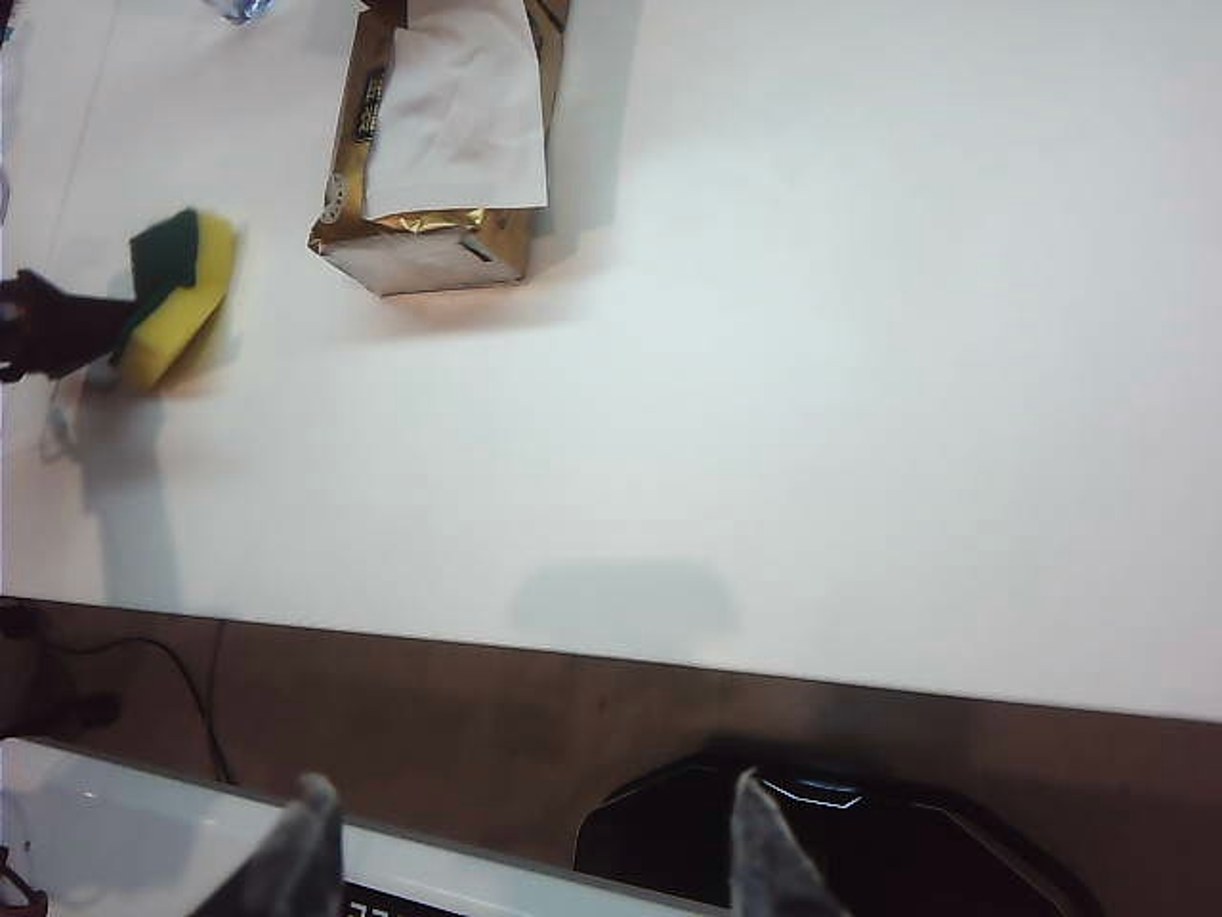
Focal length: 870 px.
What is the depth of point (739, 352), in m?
0.36
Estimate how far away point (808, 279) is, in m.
0.36
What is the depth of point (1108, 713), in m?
0.27
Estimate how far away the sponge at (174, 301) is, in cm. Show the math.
True size ≈ 10.6 cm
Opposite edges: (164, 373), (189, 210)
Size in the image = √((189 - 164)² + (373 - 210)²) = 165 px
Depth = focal length × true size / size in the image = 870 × 10.6 / 165 = 55.9 cm
